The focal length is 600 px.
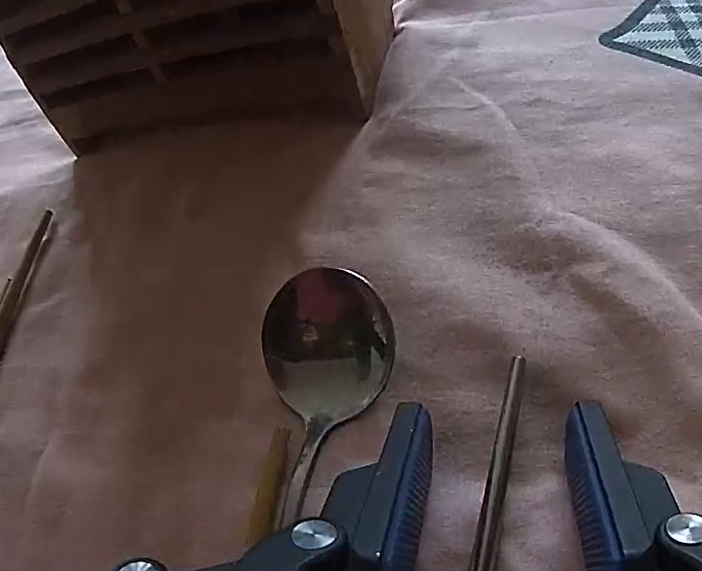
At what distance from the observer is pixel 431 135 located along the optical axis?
17.0 cm

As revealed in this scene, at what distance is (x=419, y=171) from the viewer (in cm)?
16.3

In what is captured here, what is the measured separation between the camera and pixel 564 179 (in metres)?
0.15

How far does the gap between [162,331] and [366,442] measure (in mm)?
67

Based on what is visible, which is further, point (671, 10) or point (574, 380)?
point (671, 10)

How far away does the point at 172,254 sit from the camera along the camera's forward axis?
6.81 inches

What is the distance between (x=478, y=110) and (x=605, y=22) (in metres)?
0.06

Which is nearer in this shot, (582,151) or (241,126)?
(582,151)

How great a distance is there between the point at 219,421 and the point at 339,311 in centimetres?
3.9

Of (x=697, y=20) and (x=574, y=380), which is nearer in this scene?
(x=574, y=380)

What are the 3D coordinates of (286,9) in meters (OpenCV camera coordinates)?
(-0.021, -0.078, 0.158)

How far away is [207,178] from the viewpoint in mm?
188

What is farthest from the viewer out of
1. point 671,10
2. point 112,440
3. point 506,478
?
point 671,10

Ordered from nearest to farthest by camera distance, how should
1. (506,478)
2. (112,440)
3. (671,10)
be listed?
(506,478) < (112,440) < (671,10)

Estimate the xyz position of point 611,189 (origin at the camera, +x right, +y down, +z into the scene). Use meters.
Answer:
(0.066, -0.025, 0.140)

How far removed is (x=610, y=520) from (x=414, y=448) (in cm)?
3.8

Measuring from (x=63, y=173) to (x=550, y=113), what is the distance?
7.30 inches

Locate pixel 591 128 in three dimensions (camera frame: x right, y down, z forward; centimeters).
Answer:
(6.6, -4.4, 15.4)

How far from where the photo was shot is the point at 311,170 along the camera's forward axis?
0.17 meters

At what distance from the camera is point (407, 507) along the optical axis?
9.2 centimetres

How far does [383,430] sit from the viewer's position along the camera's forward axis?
0.407 feet

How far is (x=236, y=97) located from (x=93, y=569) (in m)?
0.15

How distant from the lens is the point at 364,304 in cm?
13.2
